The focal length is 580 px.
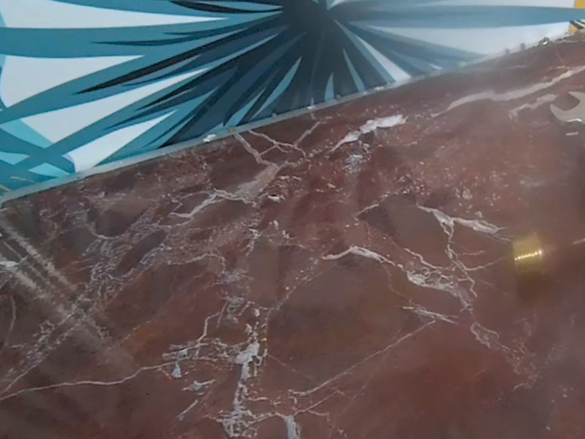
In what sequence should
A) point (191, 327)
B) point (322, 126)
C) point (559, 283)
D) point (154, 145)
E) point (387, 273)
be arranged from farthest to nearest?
point (154, 145)
point (322, 126)
point (191, 327)
point (387, 273)
point (559, 283)

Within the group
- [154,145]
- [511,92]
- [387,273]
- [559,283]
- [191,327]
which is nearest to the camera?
[559,283]

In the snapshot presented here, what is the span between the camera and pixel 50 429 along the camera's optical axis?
14.05 inches

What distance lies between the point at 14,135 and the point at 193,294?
232 mm

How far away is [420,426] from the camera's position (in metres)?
0.269

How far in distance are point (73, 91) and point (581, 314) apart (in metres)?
0.403

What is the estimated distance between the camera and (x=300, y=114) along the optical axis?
47.9 centimetres

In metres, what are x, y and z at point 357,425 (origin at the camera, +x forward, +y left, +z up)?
(0.283, -0.032, -0.094)

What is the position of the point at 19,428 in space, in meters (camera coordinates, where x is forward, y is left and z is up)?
(0.367, 0.140, -0.108)

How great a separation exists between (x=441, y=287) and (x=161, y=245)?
197 mm

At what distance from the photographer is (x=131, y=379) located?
359mm

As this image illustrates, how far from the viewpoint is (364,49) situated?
1.564 ft

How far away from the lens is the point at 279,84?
498 mm

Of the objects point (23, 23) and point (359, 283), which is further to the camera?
point (23, 23)

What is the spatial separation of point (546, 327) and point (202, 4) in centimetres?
32.4

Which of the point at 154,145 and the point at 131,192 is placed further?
the point at 154,145

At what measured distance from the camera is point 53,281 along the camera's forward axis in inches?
17.37

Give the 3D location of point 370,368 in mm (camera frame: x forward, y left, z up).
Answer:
(301, -41, -73)

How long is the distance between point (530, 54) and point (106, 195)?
32.7cm

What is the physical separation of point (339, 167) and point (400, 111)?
0.064 meters

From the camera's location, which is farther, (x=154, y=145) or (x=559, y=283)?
(x=154, y=145)

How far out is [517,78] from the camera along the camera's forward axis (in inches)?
16.14

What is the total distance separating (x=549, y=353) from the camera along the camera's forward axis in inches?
10.40
